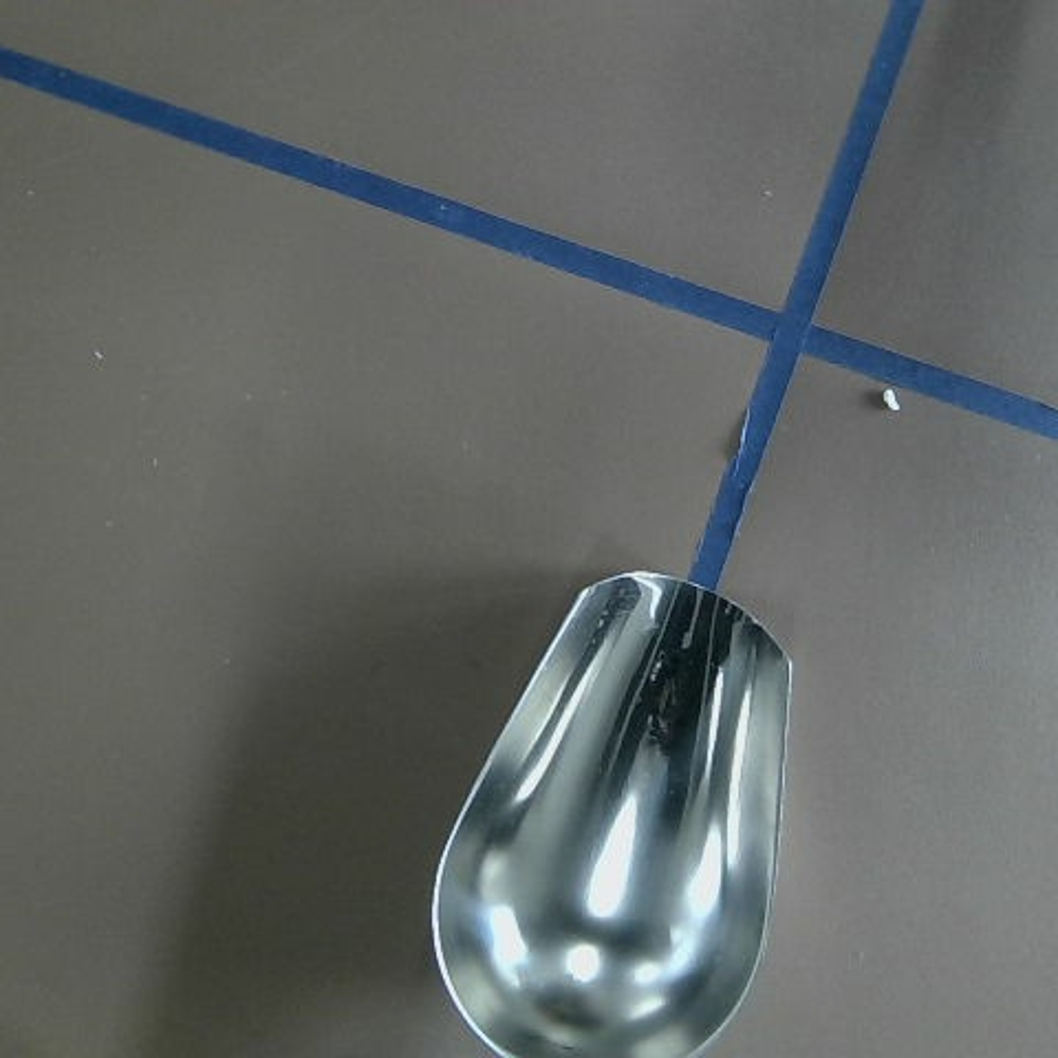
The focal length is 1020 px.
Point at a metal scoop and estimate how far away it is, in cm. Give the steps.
Position in the image: (607, 871)
Opposite edges: (466, 802), (777, 837)
Apparent size = sqrt((777 - 466)^2 + (837 - 802)^2) = 313 px
Real size ≈ 9.7 cm
Distance = focal length * real size / apparent size = 1020 * 9.7 / 313 = 31.6 cm
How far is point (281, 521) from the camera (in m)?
0.34
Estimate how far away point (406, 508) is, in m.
0.34
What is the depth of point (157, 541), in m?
0.34
